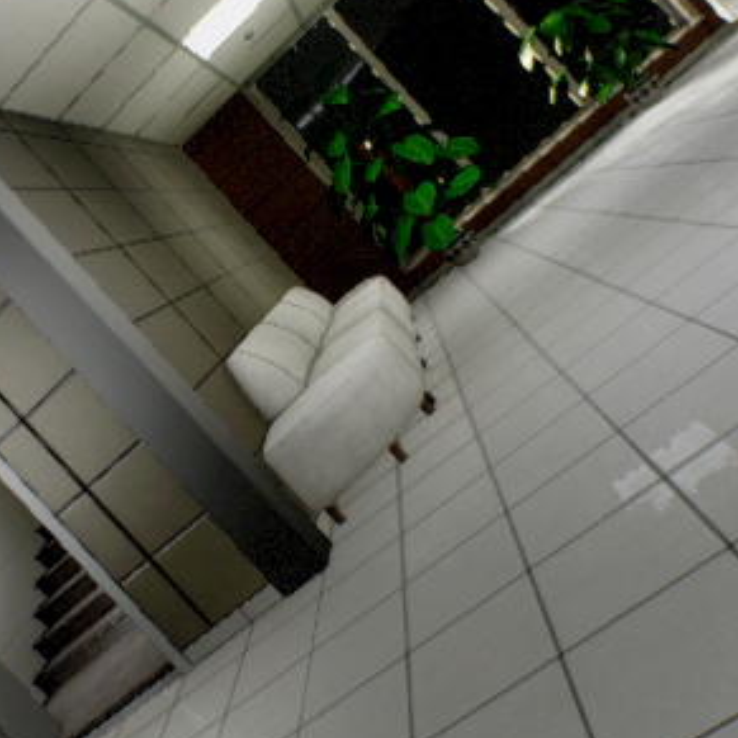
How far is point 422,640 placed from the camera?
286cm

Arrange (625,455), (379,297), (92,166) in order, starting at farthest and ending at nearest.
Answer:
(379,297) → (92,166) → (625,455)

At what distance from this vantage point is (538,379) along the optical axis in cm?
431

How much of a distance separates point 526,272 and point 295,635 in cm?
389

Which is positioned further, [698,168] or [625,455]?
[698,168]

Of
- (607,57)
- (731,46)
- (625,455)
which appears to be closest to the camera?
(625,455)

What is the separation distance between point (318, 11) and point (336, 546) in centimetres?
720

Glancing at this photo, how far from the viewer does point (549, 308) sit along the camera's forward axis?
17.4 ft

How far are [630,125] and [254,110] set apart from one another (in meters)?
4.09

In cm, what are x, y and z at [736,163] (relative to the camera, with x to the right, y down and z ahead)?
(199, -116, 505)

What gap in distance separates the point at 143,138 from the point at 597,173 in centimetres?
443

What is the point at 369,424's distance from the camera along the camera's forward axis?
15.1 ft

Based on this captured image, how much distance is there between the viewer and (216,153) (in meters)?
9.75

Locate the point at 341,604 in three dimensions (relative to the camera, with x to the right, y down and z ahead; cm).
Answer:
(-15, 104, 362)

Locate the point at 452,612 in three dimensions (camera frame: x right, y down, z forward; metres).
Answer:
(0.26, 0.83, 2.88)

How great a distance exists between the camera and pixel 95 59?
18.0ft

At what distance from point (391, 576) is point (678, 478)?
130 centimetres

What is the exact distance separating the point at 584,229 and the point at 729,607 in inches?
188

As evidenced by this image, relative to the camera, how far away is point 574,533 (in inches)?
109

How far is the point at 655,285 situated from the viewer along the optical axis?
4265mm

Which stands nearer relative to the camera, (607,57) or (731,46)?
(731,46)

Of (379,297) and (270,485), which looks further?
(379,297)

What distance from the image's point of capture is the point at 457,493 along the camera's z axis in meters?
3.77
